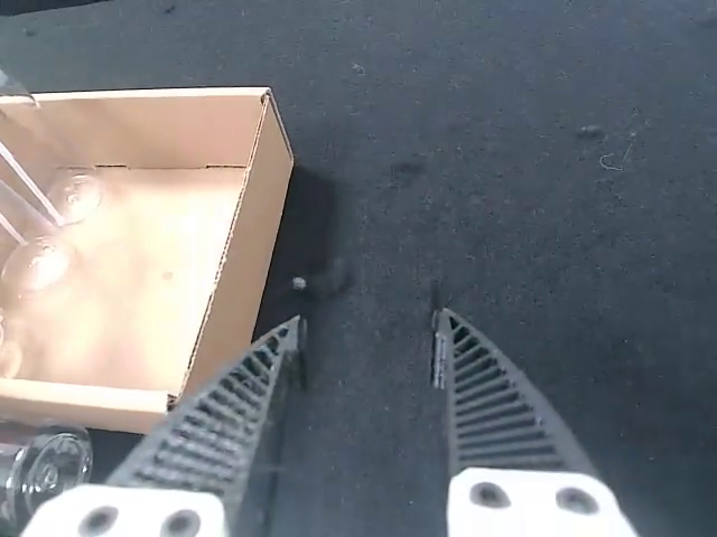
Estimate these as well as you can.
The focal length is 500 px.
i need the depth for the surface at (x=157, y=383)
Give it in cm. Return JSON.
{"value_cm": 24.3}
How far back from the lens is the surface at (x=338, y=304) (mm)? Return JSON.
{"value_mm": 252}
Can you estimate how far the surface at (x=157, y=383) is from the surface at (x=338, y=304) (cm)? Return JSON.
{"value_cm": 9.4}
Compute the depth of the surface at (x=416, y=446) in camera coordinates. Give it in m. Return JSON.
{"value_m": 0.212}
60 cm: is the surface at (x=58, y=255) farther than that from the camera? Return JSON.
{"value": false}
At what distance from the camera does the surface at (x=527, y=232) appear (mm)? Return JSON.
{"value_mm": 257}
